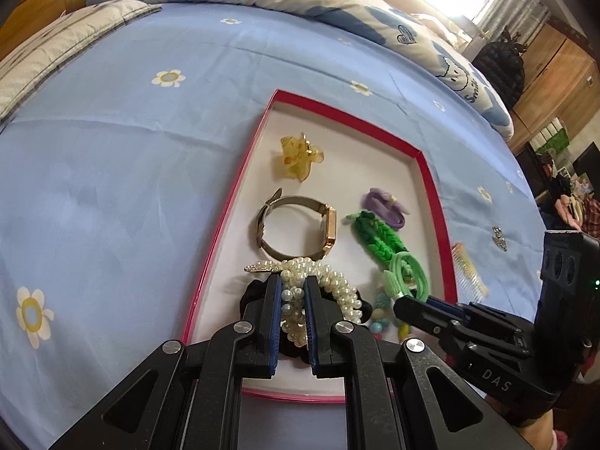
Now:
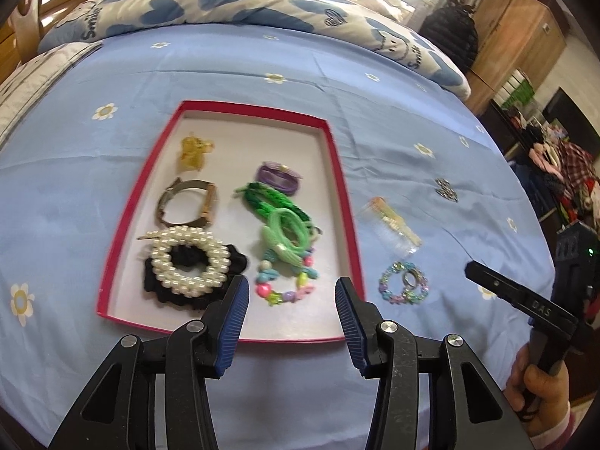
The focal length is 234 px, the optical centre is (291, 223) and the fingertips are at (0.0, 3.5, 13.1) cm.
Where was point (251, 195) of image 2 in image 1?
[365, 226]
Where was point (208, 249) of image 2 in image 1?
[341, 295]
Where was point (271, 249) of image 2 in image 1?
[387, 295]
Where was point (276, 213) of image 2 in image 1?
[398, 256]
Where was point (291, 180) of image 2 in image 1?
[397, 214]
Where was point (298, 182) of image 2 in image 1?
[404, 218]
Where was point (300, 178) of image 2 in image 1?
[406, 213]
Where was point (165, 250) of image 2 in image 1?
[301, 293]
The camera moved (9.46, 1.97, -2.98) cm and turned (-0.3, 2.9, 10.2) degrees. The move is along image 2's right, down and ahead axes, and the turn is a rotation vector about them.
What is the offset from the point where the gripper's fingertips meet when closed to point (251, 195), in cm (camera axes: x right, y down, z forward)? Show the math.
Same point in image 1: (365, 226)
Lens distortion: small
Corrected for the turn = (365, 226) rotated by (0.3, -2.9, -10.2) degrees = (351, 213)
Shift in x = 351 - 251 = 100 px
Pixels from centre = 351 - 291 = 60 px
Depth = (focal length * move right - pixels from centre * move ahead) / shift = (234 * 9.46 - 60 * (-2.98)) / 100 = (2213.64 - (-178.8)) / 100 = 2392.44 / 100 = 23.9 cm
Right of the camera = (x - centre x) * depth / focal length = (251 - 291) * 23.9 / 234 = -4.1 cm
Down from the camera = (y - centre y) * depth / focal length = (195 - 223) * 23.9 / 234 = -2.9 cm
Offset = (right, down, depth) - fingertips = (-4.1, -2.9, 23.9) - (0.0, 3.5, 13.1) = (-4.1, -6.4, 10.8) cm
Would closing now pinch that exact spot? no
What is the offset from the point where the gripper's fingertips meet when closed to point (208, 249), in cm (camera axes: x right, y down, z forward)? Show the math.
Same point in image 1: (341, 295)
Lens distortion: small
Corrected for the turn = (341, 295) rotated by (0.3, -2.9, -10.2) degrees = (340, 284)
Shift in x = 340 - 208 = 132 px
Pixels from centre = 340 - 291 = 49 px
Depth = (focal length * move right - pixels from centre * move ahead) / shift = (234 * 9.46 - 49 * (-2.98)) / 132 = (2213.64 - (-146.02)) / 132 = 2359.66 / 132 = 17.9 cm
Right of the camera ~ -6.7 cm
Down from the camera ~ 2.1 cm
Offset = (right, down, depth) - fingertips = (-6.7, 2.1, 17.9) - (0.0, 3.5, 13.1) = (-6.7, -1.4, 4.8) cm
Would closing now pinch that exact spot? no
